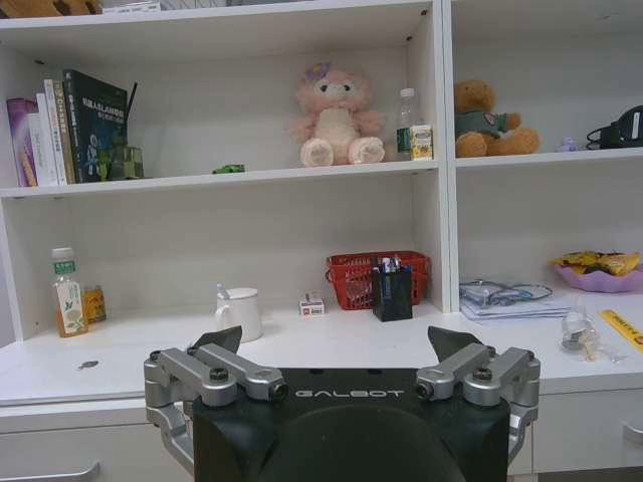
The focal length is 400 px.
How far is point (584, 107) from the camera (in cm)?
108.3
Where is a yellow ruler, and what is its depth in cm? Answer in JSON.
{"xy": [620, 327], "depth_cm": 72.3}
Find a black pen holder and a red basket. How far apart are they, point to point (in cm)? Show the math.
Black pen holder: pixel (392, 295), depth: about 85.9 cm
Red basket: pixel (364, 280), depth: about 94.4 cm
Difference in the image plane: about 5.7 cm
Depth difference = 94.4 - 85.9 = 8.5 cm
Total distance = sqrt(difference in the image plane^2 + depth difference^2) = sqrt(5.7^2 + 8.5^2) = 10.2 cm
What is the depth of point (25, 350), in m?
0.822
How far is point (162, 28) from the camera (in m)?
0.851
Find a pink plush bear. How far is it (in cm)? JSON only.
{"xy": [332, 117], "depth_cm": 94.8}
